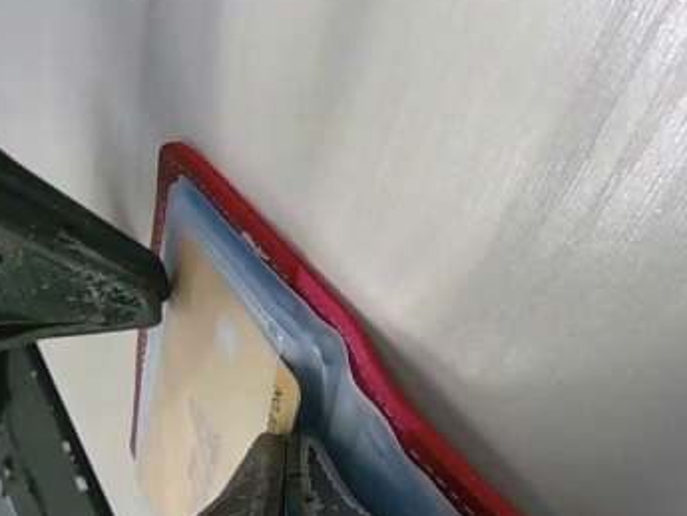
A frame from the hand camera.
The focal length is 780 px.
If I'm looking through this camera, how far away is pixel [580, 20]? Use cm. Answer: It's 9.5 cm away.
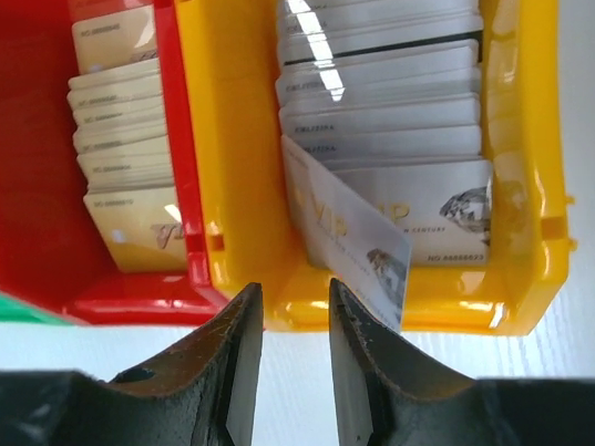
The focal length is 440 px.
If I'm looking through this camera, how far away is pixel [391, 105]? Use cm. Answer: It's 18.7 cm away.
